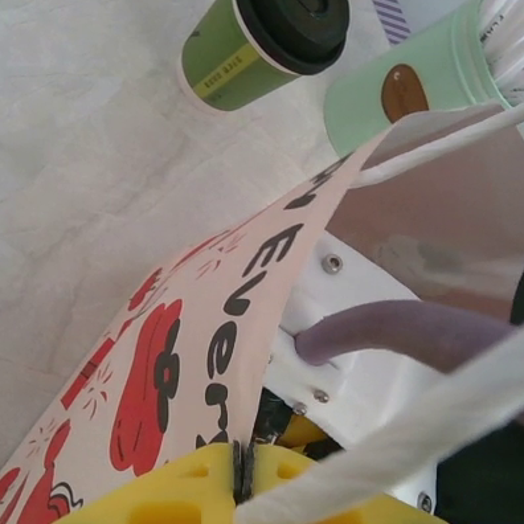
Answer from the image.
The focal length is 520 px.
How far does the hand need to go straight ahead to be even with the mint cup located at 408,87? 38.1 centimeters
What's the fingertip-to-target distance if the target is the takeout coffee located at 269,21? 28.9 centimeters
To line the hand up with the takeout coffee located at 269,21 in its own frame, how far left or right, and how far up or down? 1.7 centimeters to the right, 7.5 centimeters up
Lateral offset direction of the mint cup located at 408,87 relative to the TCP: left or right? right
